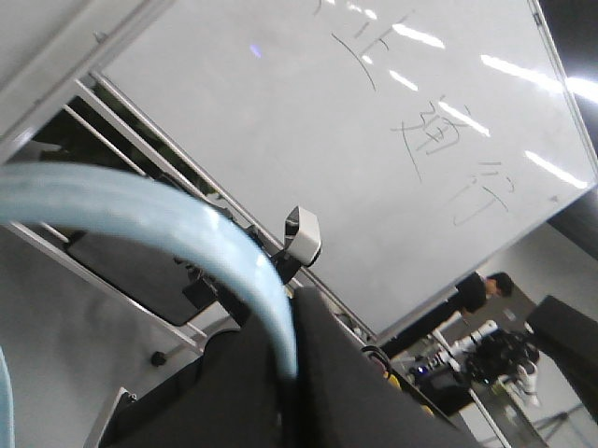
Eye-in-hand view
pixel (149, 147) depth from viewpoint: 1077 mm
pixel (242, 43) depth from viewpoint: 1014 mm
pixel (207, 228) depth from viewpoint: 85 mm
